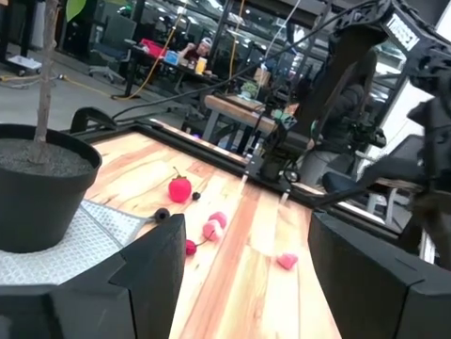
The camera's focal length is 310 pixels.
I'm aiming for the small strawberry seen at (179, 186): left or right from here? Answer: Pretty sure it's left.
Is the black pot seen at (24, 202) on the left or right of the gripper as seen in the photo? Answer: The black pot seen at (24, 202)? left.
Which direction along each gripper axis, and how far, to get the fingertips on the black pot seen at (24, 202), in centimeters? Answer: It's 18.3 centimeters left, 6.3 centimeters down and 14.8 centimeters forward.
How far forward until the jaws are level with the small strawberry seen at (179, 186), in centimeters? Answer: The small strawberry seen at (179, 186): 39.1 centimeters.
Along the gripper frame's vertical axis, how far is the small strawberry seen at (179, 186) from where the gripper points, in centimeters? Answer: The gripper should go 14.8 centimeters down.
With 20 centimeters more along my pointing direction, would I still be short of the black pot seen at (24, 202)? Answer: nope
